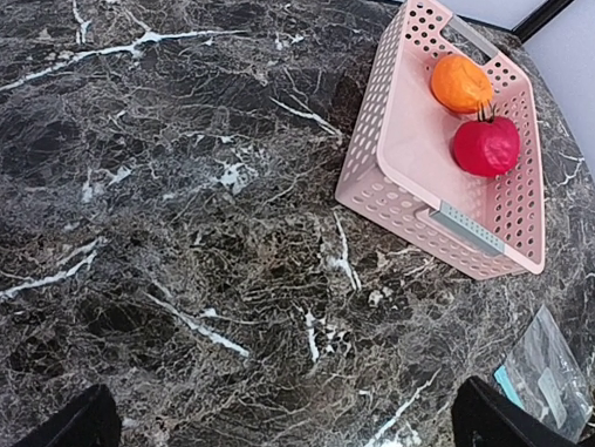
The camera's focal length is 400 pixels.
Is the target, the round red toy food near x=487, y=142, left or right of where the fingers are? Reply in plain English.
=> With respect to the fingers, the round red toy food near x=487, y=142 is located on the right.
Move the end effector until it points at the round orange toy food near x=460, y=86 — how far in each direction, sideways and vertical? I need it in metres. Reply in plain English.
=> Along its own axes, the gripper should go toward the round orange toy food near x=460, y=86 by 0.210 metres to the right and 0.032 metres up.
From the tips of the fingers, how far is it to the pink slotted plastic basket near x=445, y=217? I need it in metres. Reply in plain English.
=> Measured from the fingertips, the pink slotted plastic basket is 0.236 metres away.
How far does the TCP still need to travel forward to reach the level of the round red toy food near x=487, y=142? I need it in metres. Reply in plain English.
=> The gripper's remaining advance to be level with the round red toy food near x=487, y=142 is 0.317 metres.
Along the gripper's pointing direction, would the round orange toy food near x=460, y=86 lie beyond a 0.62 metres advance? Write 1 for yes and 0 for no.
=> 0
